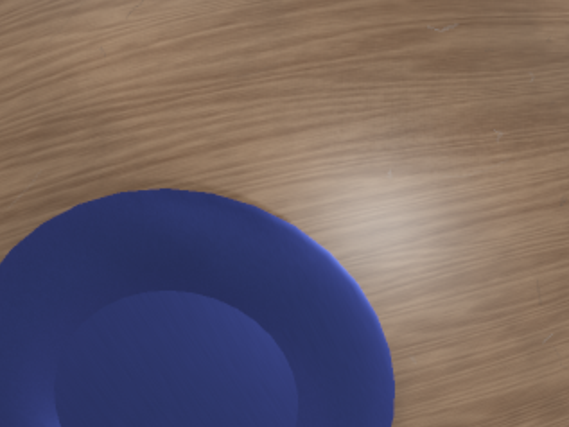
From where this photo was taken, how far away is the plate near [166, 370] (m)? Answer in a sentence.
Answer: It's roughly 0.212 m from the lens.
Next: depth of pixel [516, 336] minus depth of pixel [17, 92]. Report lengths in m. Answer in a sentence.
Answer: Pixel [516, 336] sits 0.043 m further back.
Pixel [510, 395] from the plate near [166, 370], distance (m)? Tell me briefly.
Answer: 0.177 m or so.
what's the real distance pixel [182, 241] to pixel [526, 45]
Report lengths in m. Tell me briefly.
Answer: Looks like 0.177 m.
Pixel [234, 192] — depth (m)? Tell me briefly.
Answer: Maybe 0.209 m.
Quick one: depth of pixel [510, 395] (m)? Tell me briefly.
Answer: Estimated at 0.240 m.
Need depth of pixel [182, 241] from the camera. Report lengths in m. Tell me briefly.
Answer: Roughly 0.198 m from the viewpoint.
